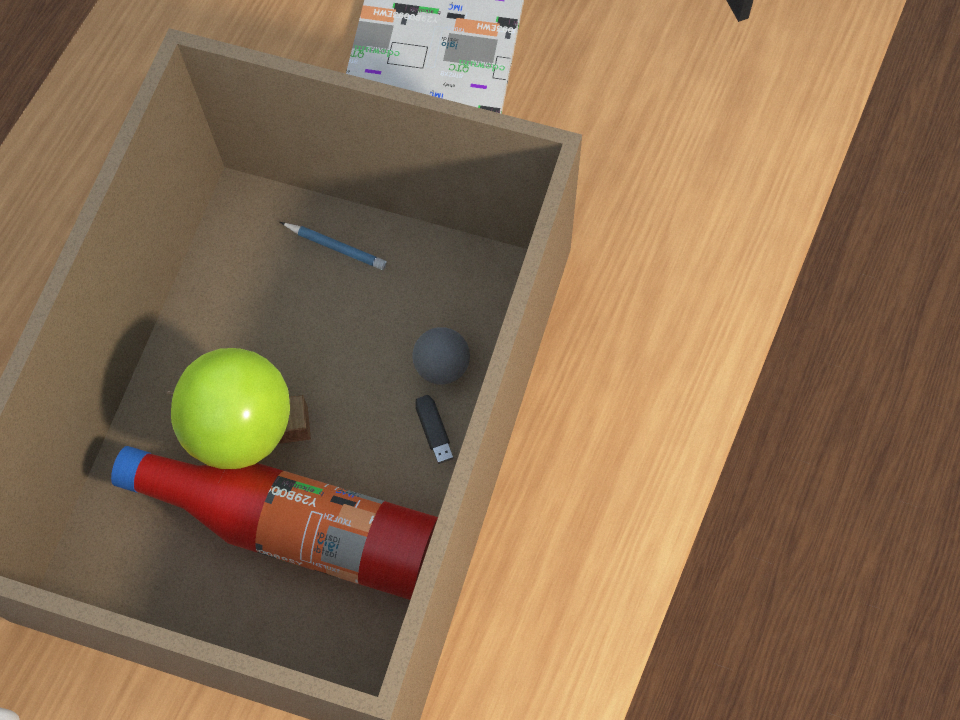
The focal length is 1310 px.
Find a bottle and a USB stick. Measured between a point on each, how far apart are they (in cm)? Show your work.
Bottle: pixel (290, 518), depth ≈ 89.5 cm
USB stick: pixel (433, 428), depth ≈ 97.3 cm
Gap across the image ≈ 11.1 cm
Depth gap = 97.3 - 89.5 = 7.8 cm
Total distance = √(gap across the image² + depth gap²) = √(11.1² + 7.8²) = 13.6 cm
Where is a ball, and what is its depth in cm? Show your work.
Location: (441, 355)
Opposite edges: (421, 336), (460, 375)
Size in the image = √((460 - 421)² + (375 - 336)²) = 55 px
True size ≈ 4.1 cm
Depth = focal length · true size / size in the image = 1310 · 4.1 / 55 = 97.7 cm
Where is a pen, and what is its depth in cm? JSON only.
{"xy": [337, 246], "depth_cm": 103.1}
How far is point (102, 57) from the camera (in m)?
1.115
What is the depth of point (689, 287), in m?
1.024
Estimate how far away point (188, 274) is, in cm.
103.2
